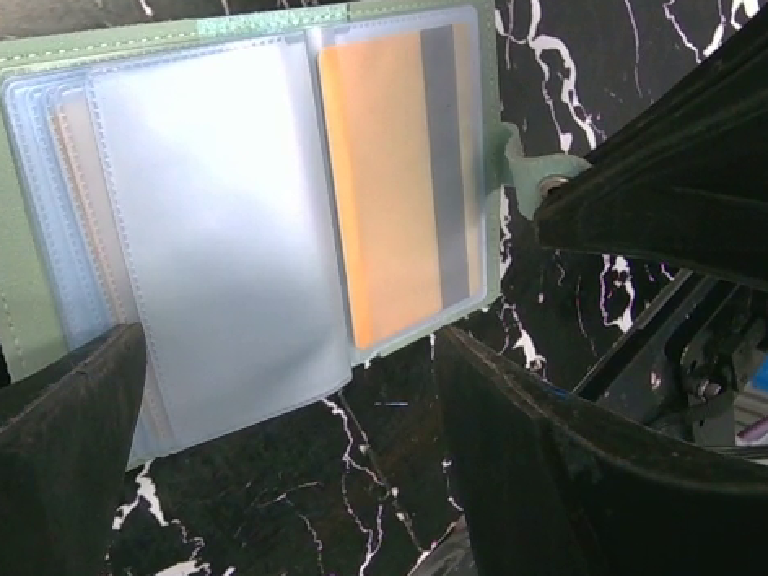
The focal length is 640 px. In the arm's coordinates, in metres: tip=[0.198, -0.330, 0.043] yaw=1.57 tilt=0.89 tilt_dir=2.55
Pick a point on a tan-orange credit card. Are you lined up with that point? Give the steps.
Tan-orange credit card: at (399, 95)
Spot straight below the gripper: (251, 325)
Error right in the image ≈ 0.048 m
Error up in the image ≈ 0.059 m
Image right, in the arm's axes = (cos(yaw), sin(yaw)) = (cos(1.57), sin(1.57)) = (0.001, 1.000)
Image up, in the arm's axes = (-sin(yaw), cos(yaw)) = (-1.000, 0.001)
Move = error right × image right + error up × image up = 0.048 × (0.001, 1.000) + 0.059 × (-1.000, 0.001) = (-0.059, 0.048) m
New position = tip + move = (0.198, -0.330) + (-0.059, 0.048) = (0.139, -0.282) m
Length of the move = √((-0.059)² + 0.048²) = 0.076 m
Lined up (within 0.02 m)? 0.076 ≥ 0.02, so no
